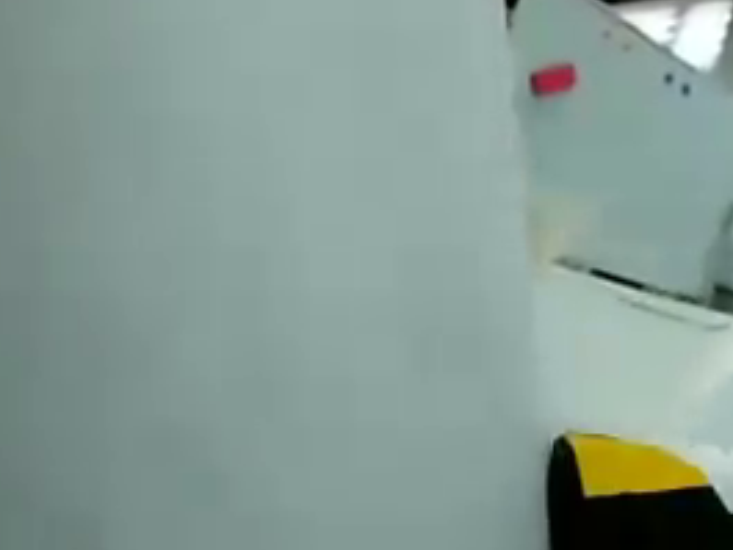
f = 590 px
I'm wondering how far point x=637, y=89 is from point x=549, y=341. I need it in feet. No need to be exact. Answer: roughly 3 feet
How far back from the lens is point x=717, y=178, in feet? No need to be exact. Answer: roughly 5 feet
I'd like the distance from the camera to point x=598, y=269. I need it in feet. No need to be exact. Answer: roughly 4 feet
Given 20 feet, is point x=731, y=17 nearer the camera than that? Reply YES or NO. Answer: YES
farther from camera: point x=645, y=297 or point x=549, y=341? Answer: point x=645, y=297
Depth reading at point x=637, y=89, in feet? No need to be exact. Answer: roughly 4 feet
